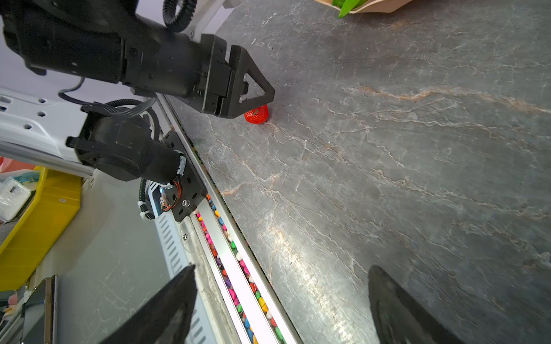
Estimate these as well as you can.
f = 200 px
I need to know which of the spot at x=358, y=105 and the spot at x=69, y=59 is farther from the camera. My answer is the spot at x=358, y=105.
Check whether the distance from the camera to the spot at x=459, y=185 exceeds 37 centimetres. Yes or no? no
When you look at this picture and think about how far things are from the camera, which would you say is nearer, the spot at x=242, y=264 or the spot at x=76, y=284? Pretty sure it's the spot at x=242, y=264.
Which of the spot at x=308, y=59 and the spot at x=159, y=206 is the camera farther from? The spot at x=159, y=206, it's more distant.
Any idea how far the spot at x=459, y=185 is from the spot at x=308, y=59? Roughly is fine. That's roughly 26 centimetres.
